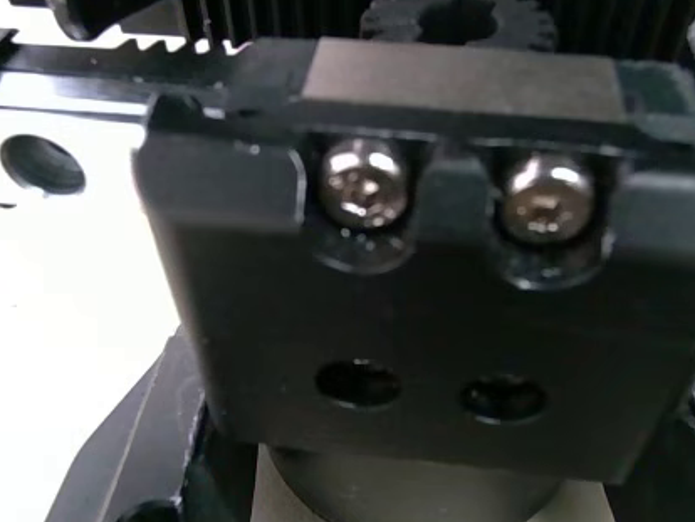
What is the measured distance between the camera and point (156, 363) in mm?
74

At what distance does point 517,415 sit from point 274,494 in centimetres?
4.7

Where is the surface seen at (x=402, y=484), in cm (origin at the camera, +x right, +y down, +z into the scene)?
(0.5, 2.2, 6.7)

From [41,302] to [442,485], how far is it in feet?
0.25

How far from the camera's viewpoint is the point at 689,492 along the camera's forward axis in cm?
6.2

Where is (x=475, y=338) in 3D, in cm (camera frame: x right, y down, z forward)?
(0.9, 0.5, 4.6)

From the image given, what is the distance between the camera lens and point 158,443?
63 millimetres

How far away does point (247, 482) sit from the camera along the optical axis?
0.07m

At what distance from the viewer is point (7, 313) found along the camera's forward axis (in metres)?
0.11

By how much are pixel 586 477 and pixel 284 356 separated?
1.04 inches

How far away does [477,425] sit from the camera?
5.2cm

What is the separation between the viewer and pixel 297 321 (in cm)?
4.7

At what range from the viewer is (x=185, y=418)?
65 mm

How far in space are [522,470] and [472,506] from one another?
0.055 ft

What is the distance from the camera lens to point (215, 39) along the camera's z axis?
2.56 inches

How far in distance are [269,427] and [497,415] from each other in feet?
0.06

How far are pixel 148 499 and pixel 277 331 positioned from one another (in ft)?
0.07

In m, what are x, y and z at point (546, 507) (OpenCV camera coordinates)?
(0.026, 0.032, 0.086)
